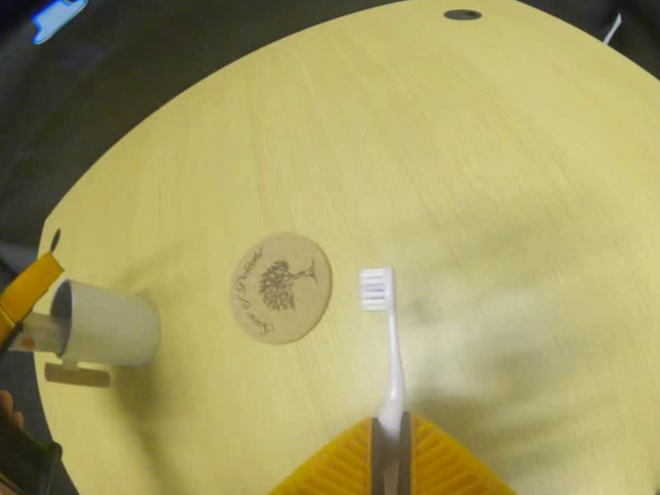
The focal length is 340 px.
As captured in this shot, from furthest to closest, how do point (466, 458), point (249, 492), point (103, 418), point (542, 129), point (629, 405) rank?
point (103, 418), point (542, 129), point (249, 492), point (629, 405), point (466, 458)

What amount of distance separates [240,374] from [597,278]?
29.1 centimetres

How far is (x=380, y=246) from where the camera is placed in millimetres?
261

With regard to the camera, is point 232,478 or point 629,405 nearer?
point 629,405

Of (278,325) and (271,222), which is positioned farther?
(271,222)

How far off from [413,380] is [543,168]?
0.715 ft

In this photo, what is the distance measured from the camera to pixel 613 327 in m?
0.17

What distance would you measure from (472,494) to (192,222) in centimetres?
36.5

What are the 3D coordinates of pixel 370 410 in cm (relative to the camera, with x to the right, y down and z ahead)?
(2.7, 12.8, 20.8)

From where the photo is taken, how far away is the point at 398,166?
0.941ft

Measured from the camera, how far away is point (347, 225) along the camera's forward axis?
0.28 m

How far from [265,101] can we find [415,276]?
0.35m

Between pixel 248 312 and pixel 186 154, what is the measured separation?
0.29m

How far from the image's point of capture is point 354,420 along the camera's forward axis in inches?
8.21

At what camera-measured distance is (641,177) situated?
189 millimetres

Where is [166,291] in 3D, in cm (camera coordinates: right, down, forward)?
(-17.4, 4.4, 32.5)

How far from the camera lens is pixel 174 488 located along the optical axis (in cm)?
23.1

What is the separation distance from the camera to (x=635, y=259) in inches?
6.82

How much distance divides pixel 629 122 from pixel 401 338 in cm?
32.1

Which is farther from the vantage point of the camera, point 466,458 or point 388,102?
point 388,102

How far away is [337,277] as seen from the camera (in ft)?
0.86

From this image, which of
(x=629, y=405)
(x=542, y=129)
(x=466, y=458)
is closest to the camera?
(x=466, y=458)

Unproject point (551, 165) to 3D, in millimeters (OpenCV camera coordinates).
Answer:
(175, -88, 229)
